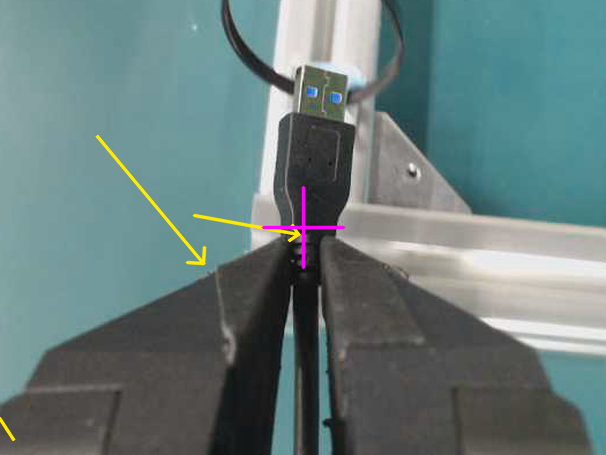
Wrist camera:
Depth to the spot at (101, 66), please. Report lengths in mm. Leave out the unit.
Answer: 252
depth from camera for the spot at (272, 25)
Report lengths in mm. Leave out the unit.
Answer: 259
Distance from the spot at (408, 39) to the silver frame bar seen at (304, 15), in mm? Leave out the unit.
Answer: 48
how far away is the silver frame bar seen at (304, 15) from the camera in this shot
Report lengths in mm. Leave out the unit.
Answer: 229
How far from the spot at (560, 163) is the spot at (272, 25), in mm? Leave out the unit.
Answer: 108
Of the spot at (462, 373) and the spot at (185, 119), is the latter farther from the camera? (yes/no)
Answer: Yes
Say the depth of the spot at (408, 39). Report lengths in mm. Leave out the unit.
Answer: 260
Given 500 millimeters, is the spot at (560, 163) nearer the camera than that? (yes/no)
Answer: Yes
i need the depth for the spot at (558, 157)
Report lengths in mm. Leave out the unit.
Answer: 248
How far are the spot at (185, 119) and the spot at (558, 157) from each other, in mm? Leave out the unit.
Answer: 124
